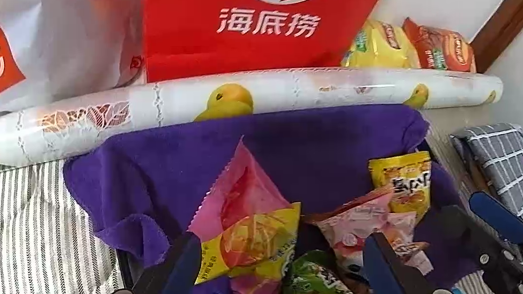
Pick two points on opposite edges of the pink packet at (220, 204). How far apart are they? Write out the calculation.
True size ≈ 6.4 cm
Opposite edges: (188, 228), (265, 173)
Apparent size = √((265 − 188)² + (228 − 173)²) = 95 px
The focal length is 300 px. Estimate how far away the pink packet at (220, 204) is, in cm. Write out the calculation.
Distance = focal length × true size ÷ apparent size = 300 × 6.4 ÷ 95 = 20.2 cm
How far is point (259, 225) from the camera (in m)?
0.18
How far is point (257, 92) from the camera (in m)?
0.25
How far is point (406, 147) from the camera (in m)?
0.33
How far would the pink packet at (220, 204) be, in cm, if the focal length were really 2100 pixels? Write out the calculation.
Distance = focal length × true size ÷ apparent size = 2100 × 6.4 ÷ 95 = 141.5 cm
